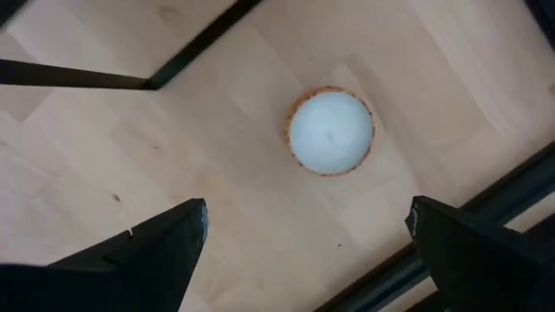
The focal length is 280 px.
Question: Tell me the up/down offset of the candle near 330,133 relative to the end effector's line of sight in the wrist image. Give it in centimeters.
Answer: For the arm to point straight at the candle near 330,133, its up/down shift in the gripper's own frame is 0.6 centimeters up.

Question: Is the target, the candle near 330,133, left or right of where the fingers are?
Answer: Relative to the gripper, the candle near 330,133 is on the right.

Question: Tell me whether the jaws would still fall short of the candle near 330,133 once pushed 10 centimeters along their axis.
Answer: nope

